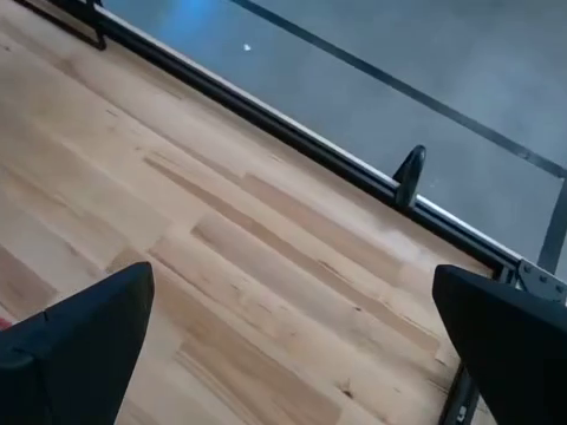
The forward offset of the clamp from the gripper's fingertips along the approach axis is 0.37 metres.
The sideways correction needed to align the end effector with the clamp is 0.17 metres right.
